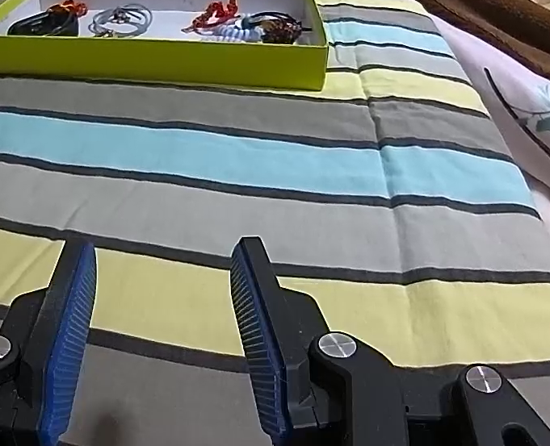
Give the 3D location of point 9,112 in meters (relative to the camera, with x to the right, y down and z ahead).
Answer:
(-0.176, -0.070, 0.291)

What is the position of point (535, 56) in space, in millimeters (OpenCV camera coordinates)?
(371, -202, 594)

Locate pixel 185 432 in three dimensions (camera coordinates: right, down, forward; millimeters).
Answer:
(-27, 74, 162)

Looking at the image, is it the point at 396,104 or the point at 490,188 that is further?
the point at 396,104

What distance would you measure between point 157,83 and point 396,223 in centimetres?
19.5

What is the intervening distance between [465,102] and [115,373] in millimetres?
305

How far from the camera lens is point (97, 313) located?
193 mm

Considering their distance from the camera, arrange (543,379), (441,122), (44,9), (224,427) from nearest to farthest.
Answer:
(224,427) < (543,379) < (441,122) < (44,9)

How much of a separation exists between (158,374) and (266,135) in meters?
0.17

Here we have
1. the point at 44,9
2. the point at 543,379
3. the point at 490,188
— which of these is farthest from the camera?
the point at 44,9

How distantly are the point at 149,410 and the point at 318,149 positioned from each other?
18.3 cm

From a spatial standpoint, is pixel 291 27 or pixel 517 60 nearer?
pixel 291 27

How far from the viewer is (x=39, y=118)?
289mm

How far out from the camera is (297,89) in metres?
0.34

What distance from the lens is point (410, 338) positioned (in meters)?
0.20

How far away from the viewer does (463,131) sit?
31.9 cm

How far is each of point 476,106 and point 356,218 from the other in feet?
0.55

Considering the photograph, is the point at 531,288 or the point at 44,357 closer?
the point at 44,357

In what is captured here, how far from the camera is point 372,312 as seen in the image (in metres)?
0.21

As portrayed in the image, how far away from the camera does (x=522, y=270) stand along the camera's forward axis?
233 mm

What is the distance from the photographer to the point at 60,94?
31.4 centimetres

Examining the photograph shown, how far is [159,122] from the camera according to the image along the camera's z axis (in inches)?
11.77

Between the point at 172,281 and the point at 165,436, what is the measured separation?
73 millimetres
